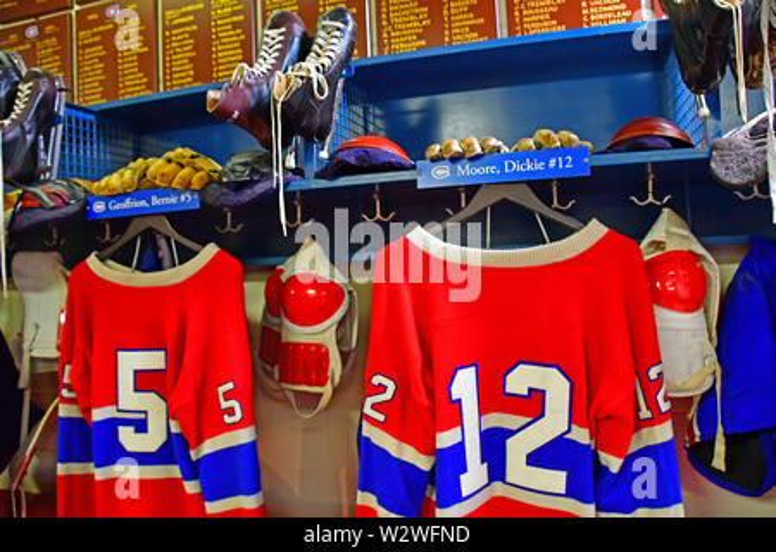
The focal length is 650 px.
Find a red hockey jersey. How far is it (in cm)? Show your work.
Location: (516, 383)
Edges: (368, 366), (668, 404)
Span in pixels = √((668 - 368)² + (404 - 366)²) = 302 px
Real span ≈ 59.8 cm
Distance = focal length × real span / span in pixels = 650 × 59.8 / 302 = 128.7 cm
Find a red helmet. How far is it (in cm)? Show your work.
Location: (650, 131)
Edges: (618, 131), (690, 138)
Span in pixels = √((690 - 618)² + (138 - 131)²) = 72 px
Real span ≈ 15.2 cm
Distance = focal length × real span / span in pixels = 650 × 15.2 / 72 = 137.2 cm
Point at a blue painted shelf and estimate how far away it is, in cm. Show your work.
Location: (444, 73)
Edges: (87, 109), (666, 42)
Span in pixels = √((666 - 87)² + (109 - 42)²) = 583 px
Real span ≈ 146.3 cm
Distance = focal length × real span / span in pixels = 650 × 146.3 / 583 = 163.1 cm
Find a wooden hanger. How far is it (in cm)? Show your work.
Location: (514, 197)
Edges: (442, 223), (583, 225)
Span in pixels = √((583 - 442)² + (225 - 223)²) = 141 px
Real span ≈ 30.3 cm
Distance = focal length × real span / span in pixels = 650 × 30.3 / 141 = 139.7 cm
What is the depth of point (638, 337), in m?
1.24
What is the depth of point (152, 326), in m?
1.53
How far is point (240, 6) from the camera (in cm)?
196.6
